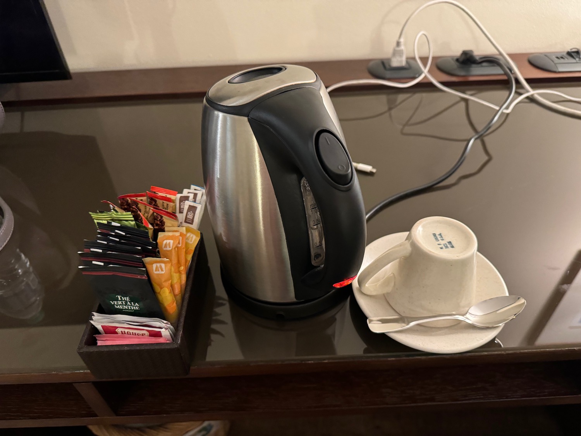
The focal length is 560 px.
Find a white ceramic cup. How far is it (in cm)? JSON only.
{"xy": [427, 271], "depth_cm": 46.8}
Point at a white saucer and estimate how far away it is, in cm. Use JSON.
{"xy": [426, 333], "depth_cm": 48.5}
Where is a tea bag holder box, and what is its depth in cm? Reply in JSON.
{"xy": [154, 352], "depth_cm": 45.3}
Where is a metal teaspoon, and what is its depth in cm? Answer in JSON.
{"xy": [473, 316], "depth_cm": 48.4}
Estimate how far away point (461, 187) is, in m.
0.659
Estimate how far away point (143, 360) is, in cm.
45.9
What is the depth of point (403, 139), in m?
0.749
